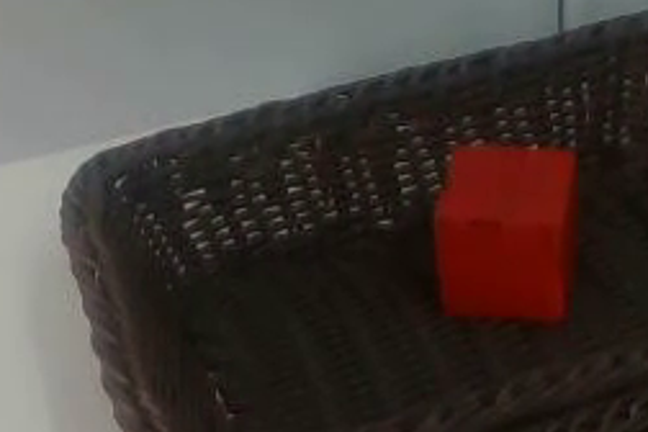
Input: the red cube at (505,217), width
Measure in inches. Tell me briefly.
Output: Maybe 2.0 inches.
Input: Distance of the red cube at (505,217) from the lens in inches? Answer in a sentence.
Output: It's about 22.8 inches away.
